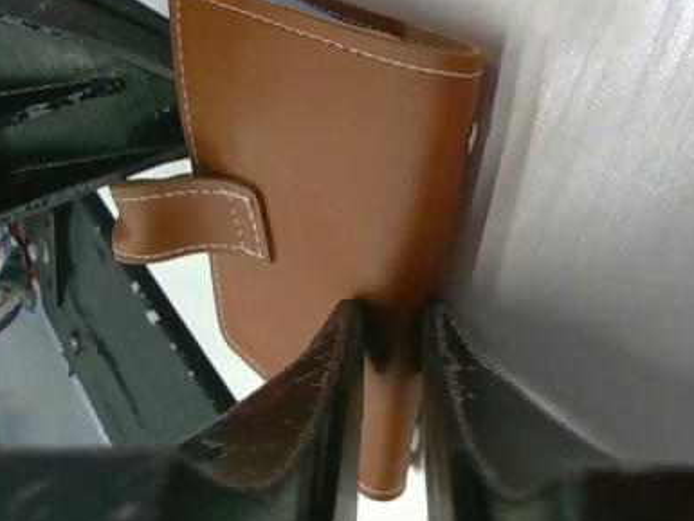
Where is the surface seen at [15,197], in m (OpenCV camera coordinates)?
(-0.078, -0.015, 0.174)

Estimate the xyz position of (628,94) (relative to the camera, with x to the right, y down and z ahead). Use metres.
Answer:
(0.043, -0.025, 0.103)

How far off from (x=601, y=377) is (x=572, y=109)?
0.152 feet

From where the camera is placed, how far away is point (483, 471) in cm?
6.4

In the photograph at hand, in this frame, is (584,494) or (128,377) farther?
(128,377)

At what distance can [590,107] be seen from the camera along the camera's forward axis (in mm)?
109

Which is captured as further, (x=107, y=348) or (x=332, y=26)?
(x=107, y=348)

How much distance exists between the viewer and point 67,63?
0.157m

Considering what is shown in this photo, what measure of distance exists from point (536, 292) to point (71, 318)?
0.328 meters

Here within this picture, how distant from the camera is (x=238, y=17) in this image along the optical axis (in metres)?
0.137

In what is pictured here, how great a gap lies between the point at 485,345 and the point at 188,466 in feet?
0.367

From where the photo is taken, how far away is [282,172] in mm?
150

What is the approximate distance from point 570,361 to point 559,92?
0.156ft

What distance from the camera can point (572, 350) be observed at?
12.4 cm

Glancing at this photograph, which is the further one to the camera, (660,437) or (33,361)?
(33,361)

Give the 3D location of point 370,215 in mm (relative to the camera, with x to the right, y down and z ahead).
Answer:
(5, -9, 137)

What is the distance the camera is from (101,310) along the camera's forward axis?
354 mm

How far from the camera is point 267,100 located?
5.65 inches

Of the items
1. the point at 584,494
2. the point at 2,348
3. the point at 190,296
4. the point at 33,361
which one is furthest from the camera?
the point at 2,348

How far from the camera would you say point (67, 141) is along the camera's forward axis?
172 mm

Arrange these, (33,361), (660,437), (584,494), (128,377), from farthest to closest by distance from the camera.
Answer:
1. (33,361)
2. (128,377)
3. (660,437)
4. (584,494)

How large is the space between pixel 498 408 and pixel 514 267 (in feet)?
0.156
